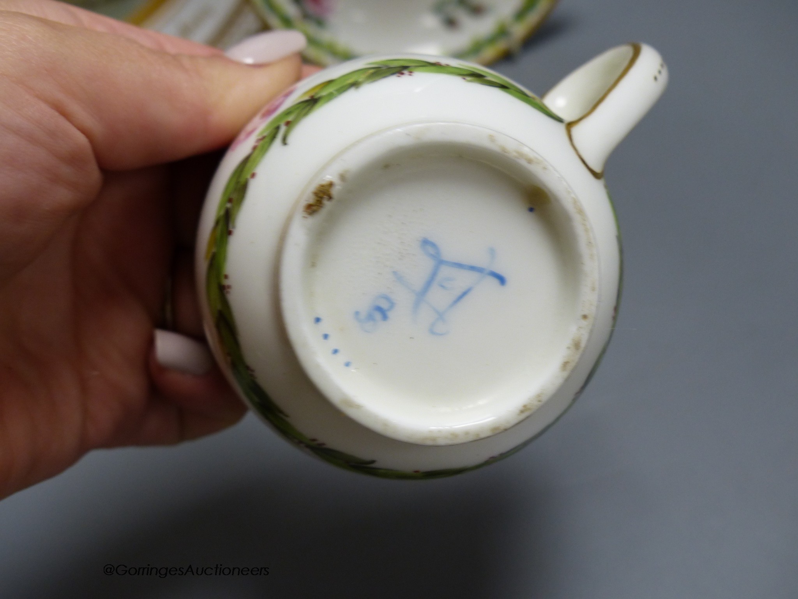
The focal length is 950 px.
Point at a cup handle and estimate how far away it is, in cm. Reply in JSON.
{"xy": [608, 99], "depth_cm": 14.9}
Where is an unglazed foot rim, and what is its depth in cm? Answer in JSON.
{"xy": [437, 283], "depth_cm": 14.0}
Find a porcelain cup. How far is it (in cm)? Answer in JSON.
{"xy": [420, 255], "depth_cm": 13.9}
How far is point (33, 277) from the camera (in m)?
0.179
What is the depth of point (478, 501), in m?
0.206
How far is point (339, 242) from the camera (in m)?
0.138
